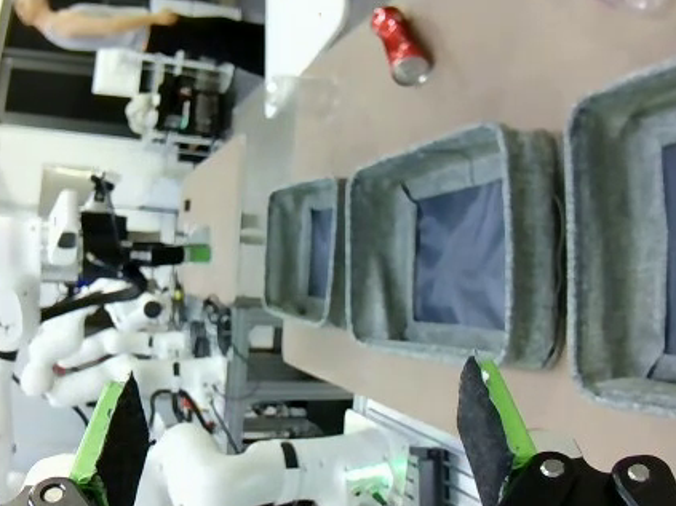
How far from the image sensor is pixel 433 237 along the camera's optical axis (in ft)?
2.323

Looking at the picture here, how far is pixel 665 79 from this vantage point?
0.344 m

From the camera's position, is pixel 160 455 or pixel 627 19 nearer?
pixel 627 19

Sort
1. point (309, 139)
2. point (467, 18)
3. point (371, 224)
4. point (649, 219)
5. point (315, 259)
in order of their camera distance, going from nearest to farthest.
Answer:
point (649, 219) → point (467, 18) → point (371, 224) → point (315, 259) → point (309, 139)

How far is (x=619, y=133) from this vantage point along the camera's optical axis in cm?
42.6

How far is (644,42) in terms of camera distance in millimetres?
432

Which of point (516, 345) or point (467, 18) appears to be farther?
point (467, 18)

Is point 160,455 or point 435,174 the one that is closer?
point 435,174

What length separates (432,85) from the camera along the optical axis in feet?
2.425

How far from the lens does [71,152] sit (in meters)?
5.594

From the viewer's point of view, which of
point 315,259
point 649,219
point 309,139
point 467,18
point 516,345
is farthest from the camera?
point 309,139

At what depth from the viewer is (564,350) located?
20.09 inches

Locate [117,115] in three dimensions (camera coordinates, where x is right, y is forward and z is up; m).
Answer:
(-2.309, 5.753, 1.455)

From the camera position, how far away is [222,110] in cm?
536.8

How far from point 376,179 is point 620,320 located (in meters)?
0.386

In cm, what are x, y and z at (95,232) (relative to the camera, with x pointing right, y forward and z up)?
(-30.7, 69.9, 2.5)

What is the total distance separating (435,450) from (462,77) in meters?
0.562

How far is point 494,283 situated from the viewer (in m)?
0.602

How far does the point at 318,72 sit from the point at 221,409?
1.300 meters

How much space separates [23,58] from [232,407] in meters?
5.011

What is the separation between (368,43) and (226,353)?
135.2 cm

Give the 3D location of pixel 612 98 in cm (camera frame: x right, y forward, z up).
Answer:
(20.4, 38.7, 11.0)

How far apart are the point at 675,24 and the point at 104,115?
19.957 ft
